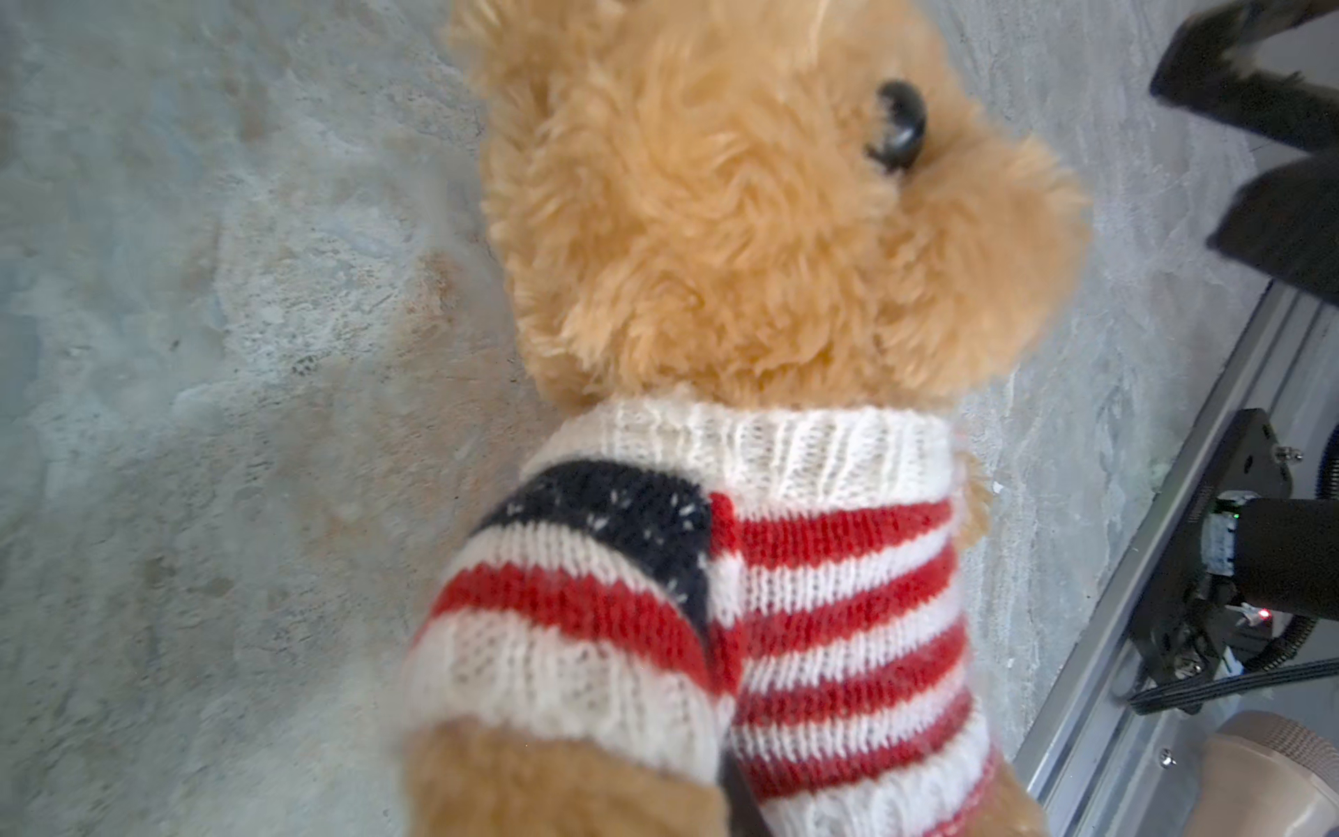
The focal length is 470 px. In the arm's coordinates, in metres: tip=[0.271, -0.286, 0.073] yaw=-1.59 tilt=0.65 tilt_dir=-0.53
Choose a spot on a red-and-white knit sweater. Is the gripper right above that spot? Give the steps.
Red-and-white knit sweater: at (774, 577)
Going straight down, the gripper lands at: (570, 625)
Gap right in the image: about 0.014 m
Gap up in the image: about 0.029 m
Image right, in the arm's axes = (cos(yaw), sin(yaw)) = (cos(-1.59), sin(-1.59)) = (-0.019, -1.000)
Image up, in the arm's axes = (-sin(yaw), cos(yaw)) = (1.000, -0.019)
Move = gap right * image right + gap up * image up = 0.014 * (-0.019, -1.000) + 0.029 * (1.000, -0.019) = (0.029, -0.015) m
Goal = tip + move = (0.271, -0.286) + (0.029, -0.015) = (0.300, -0.301) m
Length of the move = sqrt(0.029^2 + (-0.015)^2) = 0.033 m
Lined up (within 0.02 m)? 0.033 >= 0.02, so no
